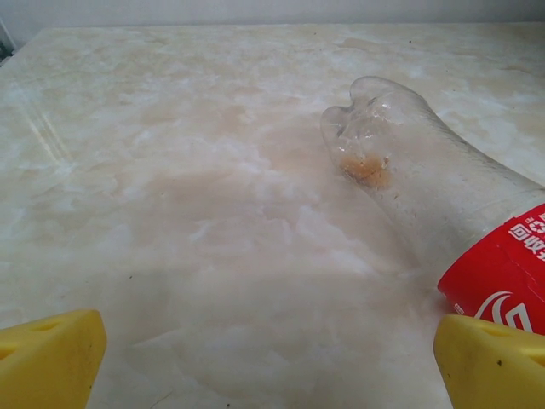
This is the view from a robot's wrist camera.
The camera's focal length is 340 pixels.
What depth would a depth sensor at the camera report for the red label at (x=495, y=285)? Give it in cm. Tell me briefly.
About 12cm.

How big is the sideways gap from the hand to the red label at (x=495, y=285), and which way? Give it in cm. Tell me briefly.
Something like 8cm right.

